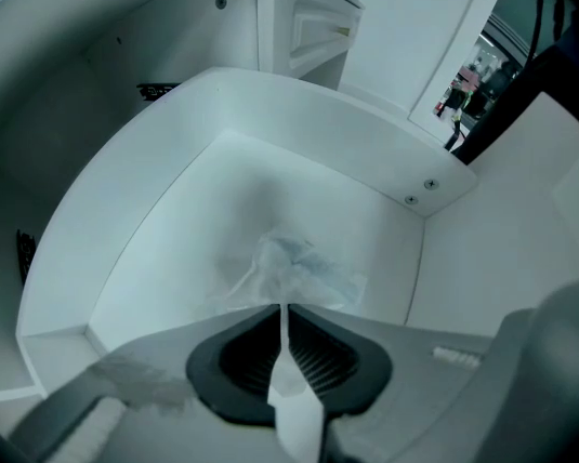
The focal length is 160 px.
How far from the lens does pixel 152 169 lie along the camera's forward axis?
135 millimetres

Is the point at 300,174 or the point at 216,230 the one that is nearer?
the point at 216,230

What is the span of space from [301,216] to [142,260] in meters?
0.18

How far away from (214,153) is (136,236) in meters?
0.14

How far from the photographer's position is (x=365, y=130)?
0.13 meters

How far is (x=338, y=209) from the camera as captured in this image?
6.92 inches

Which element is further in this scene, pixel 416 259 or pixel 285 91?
pixel 416 259

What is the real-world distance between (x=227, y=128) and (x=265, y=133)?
0.06 m

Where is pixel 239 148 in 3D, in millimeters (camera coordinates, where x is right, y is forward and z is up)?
(-64, 189, 107)

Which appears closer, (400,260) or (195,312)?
(195,312)

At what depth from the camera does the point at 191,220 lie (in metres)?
0.16

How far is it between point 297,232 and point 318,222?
0.084ft

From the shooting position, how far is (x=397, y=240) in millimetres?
171

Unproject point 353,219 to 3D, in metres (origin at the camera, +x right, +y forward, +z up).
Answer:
(0.070, 0.174, 0.013)

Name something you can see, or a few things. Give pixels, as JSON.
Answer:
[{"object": "open drawer", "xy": [123, 233]}]

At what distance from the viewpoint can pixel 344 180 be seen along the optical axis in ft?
0.61

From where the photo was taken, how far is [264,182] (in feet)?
0.58

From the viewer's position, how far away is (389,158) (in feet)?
0.48
